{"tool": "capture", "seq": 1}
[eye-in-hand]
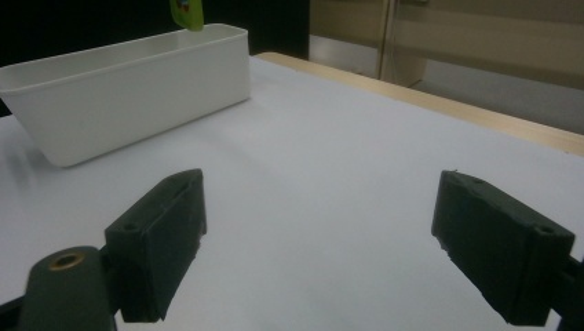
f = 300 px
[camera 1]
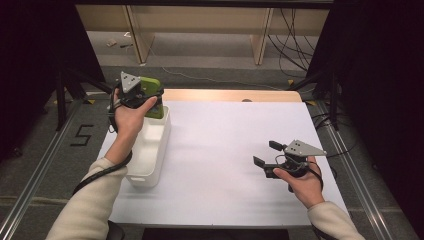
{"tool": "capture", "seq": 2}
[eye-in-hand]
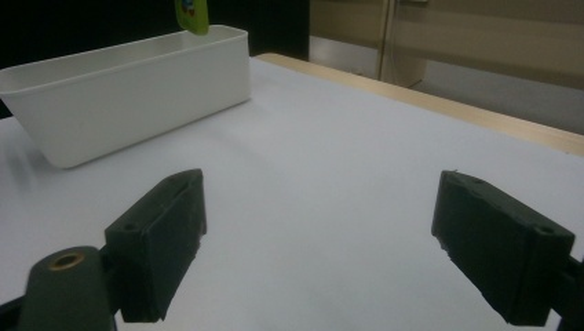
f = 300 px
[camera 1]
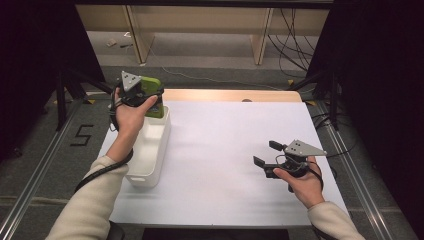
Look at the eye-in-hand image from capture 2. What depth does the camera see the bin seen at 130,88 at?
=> Roughly 330 millimeters.
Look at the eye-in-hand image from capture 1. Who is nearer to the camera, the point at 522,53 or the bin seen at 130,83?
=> The bin seen at 130,83 is nearer.
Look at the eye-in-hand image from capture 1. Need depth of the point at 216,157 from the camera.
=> Roughly 334 millimeters.
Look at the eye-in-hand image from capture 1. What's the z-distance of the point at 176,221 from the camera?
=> I'd estimate 74 millimeters.
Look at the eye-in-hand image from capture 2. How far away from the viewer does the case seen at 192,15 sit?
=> Somewhere near 363 millimeters.
